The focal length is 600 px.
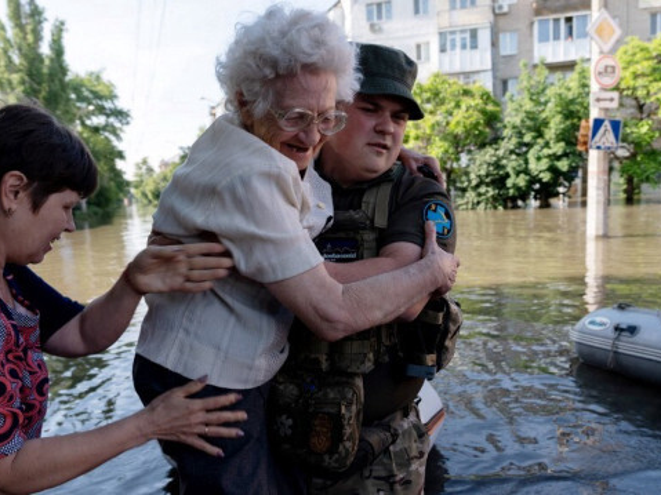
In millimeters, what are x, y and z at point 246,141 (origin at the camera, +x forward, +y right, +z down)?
(1554, -220, -277)

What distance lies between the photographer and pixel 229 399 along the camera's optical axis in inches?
64.0

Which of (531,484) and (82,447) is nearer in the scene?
(82,447)

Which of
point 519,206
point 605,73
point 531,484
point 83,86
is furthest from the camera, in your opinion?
point 83,86

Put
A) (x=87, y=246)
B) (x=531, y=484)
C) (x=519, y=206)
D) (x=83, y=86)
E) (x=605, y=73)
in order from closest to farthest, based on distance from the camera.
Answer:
(x=531, y=484), (x=605, y=73), (x=87, y=246), (x=519, y=206), (x=83, y=86)

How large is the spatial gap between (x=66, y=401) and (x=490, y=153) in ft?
96.7

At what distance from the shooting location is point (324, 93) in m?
1.66

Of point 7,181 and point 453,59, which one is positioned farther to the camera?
point 453,59

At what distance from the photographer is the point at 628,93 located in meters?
30.3

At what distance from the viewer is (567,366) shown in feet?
18.5

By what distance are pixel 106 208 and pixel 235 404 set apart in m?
49.3

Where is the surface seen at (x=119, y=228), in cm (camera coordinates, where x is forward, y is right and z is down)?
(3141, -1119, -103)

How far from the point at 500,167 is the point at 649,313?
27.2 meters

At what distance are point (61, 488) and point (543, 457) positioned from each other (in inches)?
121

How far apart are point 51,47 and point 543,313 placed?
4525 centimetres

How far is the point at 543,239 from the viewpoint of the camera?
15.5 meters

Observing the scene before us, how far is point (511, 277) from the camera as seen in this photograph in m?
10.0

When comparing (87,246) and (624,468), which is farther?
(87,246)

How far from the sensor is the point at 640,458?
387 centimetres

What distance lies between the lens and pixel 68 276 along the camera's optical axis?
12018 millimetres

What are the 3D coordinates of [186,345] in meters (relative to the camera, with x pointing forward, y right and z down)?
(1.63, -0.39, 0.27)

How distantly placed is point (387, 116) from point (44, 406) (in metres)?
1.45

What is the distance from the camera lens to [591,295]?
830cm
